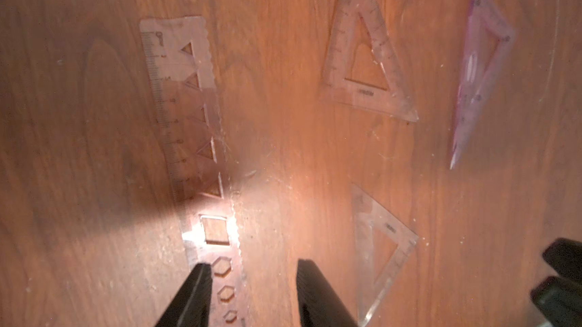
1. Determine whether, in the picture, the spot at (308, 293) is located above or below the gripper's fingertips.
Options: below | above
below
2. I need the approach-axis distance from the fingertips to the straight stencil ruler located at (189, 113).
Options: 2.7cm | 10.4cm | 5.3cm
5.3cm
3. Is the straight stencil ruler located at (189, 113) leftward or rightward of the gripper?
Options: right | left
left
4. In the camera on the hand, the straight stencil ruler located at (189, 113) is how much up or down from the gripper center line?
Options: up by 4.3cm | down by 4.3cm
up by 4.3cm
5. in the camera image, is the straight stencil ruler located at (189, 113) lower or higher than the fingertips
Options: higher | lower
higher
